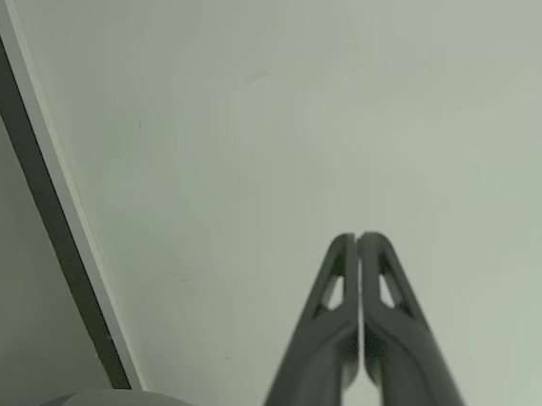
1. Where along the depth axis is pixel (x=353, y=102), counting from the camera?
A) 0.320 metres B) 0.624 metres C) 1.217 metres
B)
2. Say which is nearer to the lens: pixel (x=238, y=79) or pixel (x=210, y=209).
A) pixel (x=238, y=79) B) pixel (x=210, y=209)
A)
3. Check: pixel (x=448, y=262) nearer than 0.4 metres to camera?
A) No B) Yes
A)
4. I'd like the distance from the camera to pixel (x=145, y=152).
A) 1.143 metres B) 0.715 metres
B)
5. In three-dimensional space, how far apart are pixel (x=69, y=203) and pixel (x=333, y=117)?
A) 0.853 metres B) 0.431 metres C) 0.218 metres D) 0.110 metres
B)
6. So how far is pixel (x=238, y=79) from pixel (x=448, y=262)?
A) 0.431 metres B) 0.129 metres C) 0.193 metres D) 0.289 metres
A)
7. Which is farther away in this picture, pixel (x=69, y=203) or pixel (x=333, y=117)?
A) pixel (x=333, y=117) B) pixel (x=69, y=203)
B)
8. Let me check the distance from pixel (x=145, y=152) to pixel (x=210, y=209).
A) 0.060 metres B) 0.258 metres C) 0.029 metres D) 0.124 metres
D)
